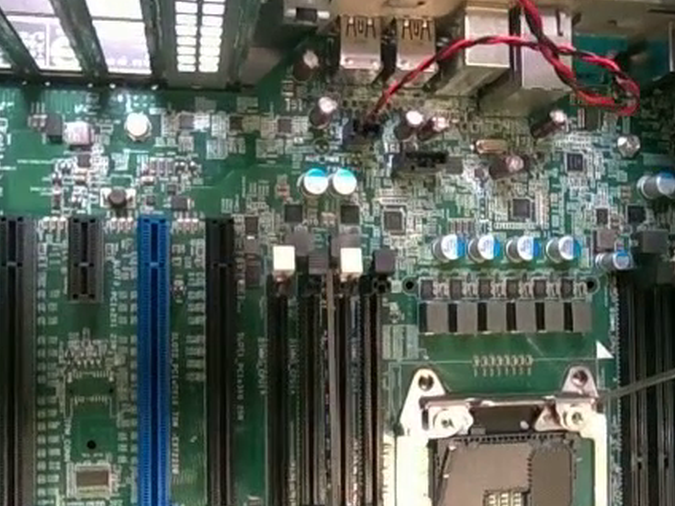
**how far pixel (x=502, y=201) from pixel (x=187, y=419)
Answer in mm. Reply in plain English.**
Pixel (x=187, y=419) lies at a distance from pixel (x=502, y=201) of about 129 mm.

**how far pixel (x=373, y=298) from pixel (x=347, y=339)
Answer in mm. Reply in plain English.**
Pixel (x=347, y=339) lies at a distance from pixel (x=373, y=298) of about 16 mm.

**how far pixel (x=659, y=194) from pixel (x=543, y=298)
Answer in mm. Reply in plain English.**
Pixel (x=543, y=298) lies at a distance from pixel (x=659, y=194) of about 55 mm.

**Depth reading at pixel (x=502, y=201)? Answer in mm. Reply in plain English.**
The distance between the lens and pixel (x=502, y=201) is 222 mm.

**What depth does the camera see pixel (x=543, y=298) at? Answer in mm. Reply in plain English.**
The camera sees pixel (x=543, y=298) at a depth of 222 mm.

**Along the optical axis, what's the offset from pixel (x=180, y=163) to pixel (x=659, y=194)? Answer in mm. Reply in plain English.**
How much farther pixel (x=659, y=194) is than pixel (x=180, y=163) from the camera: 31 mm.

